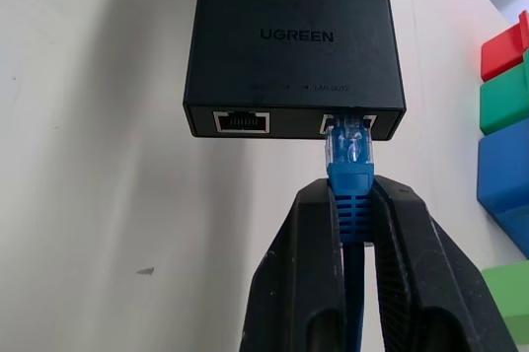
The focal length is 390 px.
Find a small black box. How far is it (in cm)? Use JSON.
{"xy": [288, 55], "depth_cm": 11.1}
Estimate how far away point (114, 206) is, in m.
0.172
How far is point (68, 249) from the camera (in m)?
0.154
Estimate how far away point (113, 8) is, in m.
0.210
